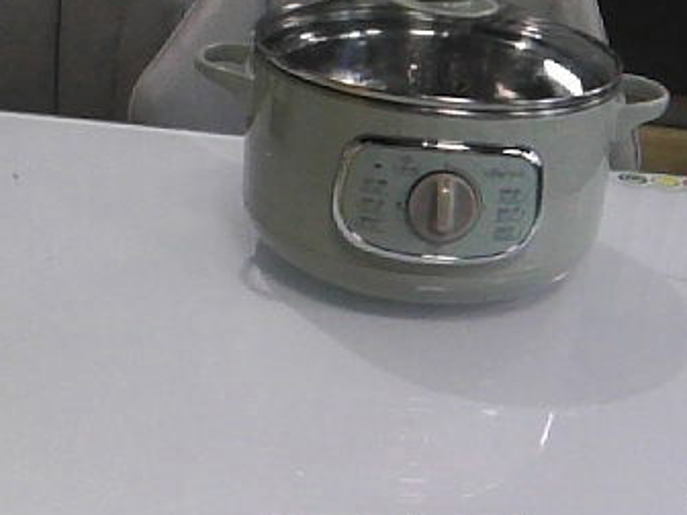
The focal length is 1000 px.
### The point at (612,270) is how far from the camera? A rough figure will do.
71cm.

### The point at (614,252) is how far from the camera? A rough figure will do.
74cm.

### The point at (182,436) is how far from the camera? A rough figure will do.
50cm.

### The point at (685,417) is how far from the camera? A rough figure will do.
55cm.

